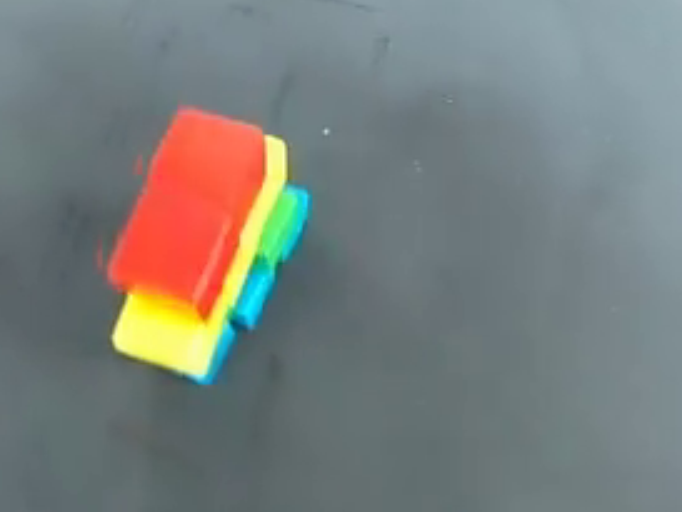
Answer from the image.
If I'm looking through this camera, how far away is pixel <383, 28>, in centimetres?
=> 32.8 centimetres
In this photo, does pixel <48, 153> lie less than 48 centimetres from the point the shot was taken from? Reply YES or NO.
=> YES
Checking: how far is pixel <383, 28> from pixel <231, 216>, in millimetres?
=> 231 millimetres
